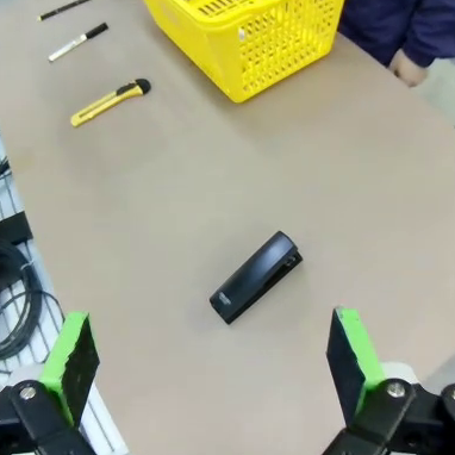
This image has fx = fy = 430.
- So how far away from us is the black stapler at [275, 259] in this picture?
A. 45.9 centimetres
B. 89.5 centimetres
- A
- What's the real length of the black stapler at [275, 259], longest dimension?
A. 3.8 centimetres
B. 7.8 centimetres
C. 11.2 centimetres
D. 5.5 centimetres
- C
